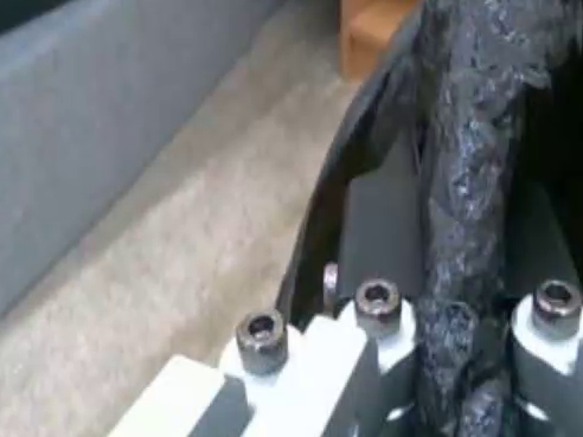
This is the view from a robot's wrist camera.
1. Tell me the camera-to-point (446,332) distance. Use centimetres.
About 9.0 cm.
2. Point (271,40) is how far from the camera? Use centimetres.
About 89.1 cm.
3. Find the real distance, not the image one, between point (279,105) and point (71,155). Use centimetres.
About 27.8 cm.
